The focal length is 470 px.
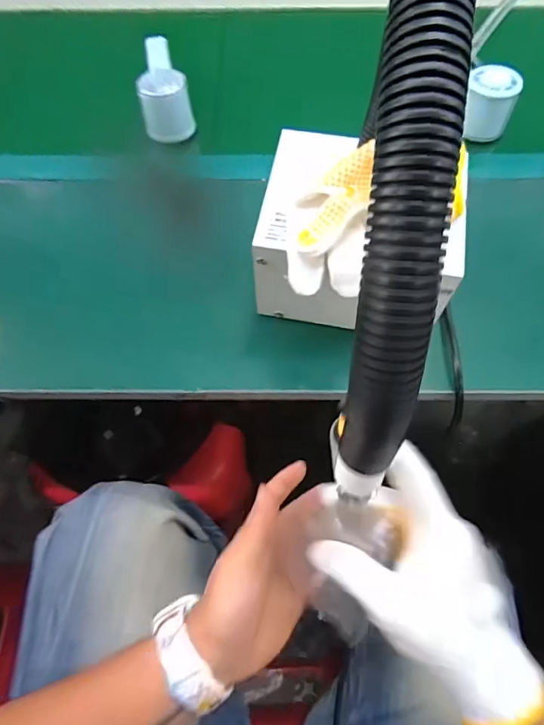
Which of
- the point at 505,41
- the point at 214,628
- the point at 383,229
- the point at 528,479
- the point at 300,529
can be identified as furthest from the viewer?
the point at 505,41

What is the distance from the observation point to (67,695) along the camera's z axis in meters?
0.317

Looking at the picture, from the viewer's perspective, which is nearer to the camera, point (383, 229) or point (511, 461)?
point (383, 229)

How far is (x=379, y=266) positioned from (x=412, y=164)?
0.034 m

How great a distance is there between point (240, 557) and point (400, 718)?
258 millimetres

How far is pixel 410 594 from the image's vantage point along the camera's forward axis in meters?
0.308

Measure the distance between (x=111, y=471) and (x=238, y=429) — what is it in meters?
0.180

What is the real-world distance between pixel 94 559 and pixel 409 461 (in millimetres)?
268

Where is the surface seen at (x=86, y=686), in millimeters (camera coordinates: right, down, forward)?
(-126, 221, 322)

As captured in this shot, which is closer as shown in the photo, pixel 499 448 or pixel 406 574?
pixel 406 574

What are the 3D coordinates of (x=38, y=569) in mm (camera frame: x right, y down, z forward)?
(-201, 178, 405)

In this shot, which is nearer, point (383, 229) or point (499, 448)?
point (383, 229)

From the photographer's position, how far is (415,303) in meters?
0.165

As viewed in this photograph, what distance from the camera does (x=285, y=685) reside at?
87.1 cm

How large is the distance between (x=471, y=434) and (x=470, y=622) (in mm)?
766

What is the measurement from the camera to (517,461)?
96.7 cm

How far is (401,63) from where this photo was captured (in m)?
0.153

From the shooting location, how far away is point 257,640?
33.1cm

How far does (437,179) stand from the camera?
0.154 metres

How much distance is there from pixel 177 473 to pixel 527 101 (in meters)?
1.437

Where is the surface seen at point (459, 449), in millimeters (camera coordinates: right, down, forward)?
(393, 183, 992)

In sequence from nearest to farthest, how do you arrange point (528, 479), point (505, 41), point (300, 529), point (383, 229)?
1. point (383, 229)
2. point (300, 529)
3. point (528, 479)
4. point (505, 41)

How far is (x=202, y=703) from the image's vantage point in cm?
31.1
